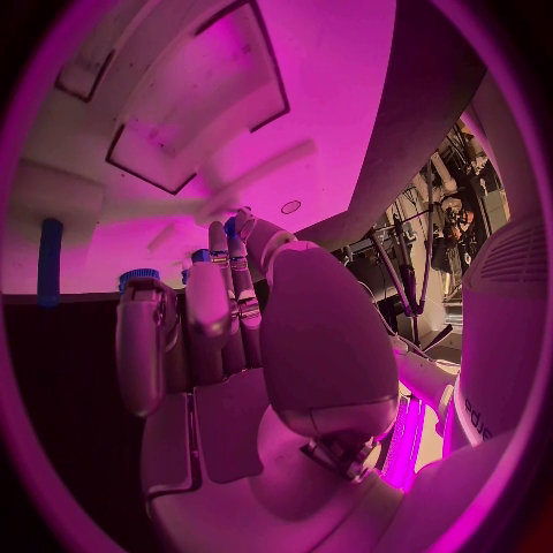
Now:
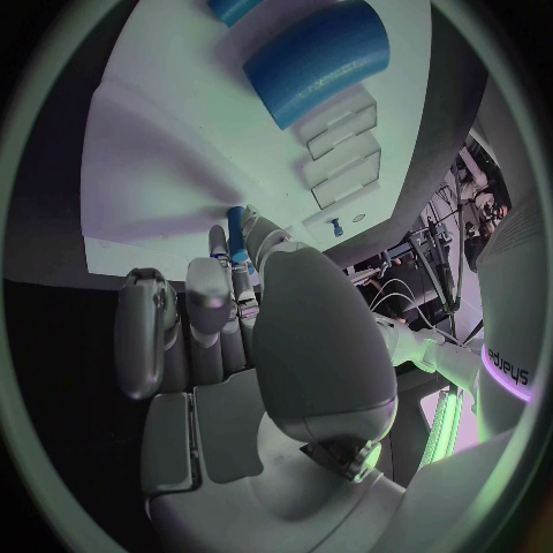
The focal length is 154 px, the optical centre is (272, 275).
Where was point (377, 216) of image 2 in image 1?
[326, 205]
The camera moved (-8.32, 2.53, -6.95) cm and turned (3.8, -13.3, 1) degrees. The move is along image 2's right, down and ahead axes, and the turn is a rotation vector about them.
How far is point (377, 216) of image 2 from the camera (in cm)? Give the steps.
In image 1: (326, 205)
Lens distortion: too large to triangulate
Depth ≈ 24.6 cm
